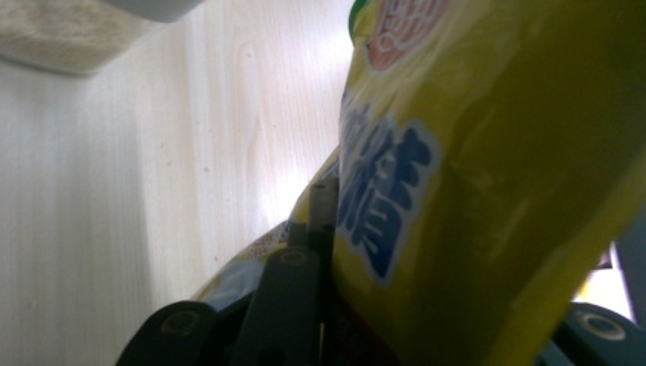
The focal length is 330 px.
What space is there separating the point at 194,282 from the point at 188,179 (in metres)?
0.065

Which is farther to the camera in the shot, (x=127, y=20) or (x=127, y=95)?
(x=127, y=95)

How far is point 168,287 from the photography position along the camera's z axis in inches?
7.36

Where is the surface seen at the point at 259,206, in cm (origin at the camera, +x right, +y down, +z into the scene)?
(-5.1, 1.9, 27.0)

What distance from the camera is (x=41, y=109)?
14.9 cm

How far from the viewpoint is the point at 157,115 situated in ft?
0.658

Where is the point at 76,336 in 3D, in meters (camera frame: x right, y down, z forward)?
(-0.109, 0.068, 0.146)

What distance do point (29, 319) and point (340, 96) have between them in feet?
1.263

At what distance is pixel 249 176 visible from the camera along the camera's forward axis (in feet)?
0.864

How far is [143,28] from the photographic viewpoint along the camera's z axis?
13.1 centimetres

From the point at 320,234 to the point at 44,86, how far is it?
0.505 ft

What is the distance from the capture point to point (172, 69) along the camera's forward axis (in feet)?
0.710

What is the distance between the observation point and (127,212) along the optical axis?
17.5 centimetres

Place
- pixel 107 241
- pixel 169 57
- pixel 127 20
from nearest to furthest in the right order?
pixel 127 20 → pixel 107 241 → pixel 169 57

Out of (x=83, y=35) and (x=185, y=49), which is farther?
(x=185, y=49)

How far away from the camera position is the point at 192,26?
23.8cm

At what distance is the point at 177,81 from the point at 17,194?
11.3 cm
